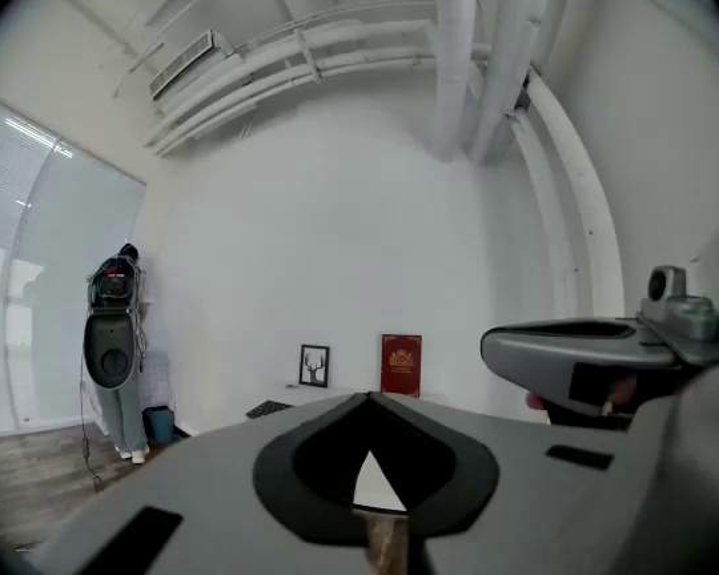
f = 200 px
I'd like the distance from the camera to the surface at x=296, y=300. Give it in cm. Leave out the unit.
104.9
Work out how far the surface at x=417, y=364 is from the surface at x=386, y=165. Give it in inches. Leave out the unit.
42.9
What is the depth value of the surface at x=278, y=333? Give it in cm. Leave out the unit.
103.7
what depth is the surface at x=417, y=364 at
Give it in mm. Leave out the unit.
802
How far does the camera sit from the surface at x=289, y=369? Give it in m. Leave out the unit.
0.983
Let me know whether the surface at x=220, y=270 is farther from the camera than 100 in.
No
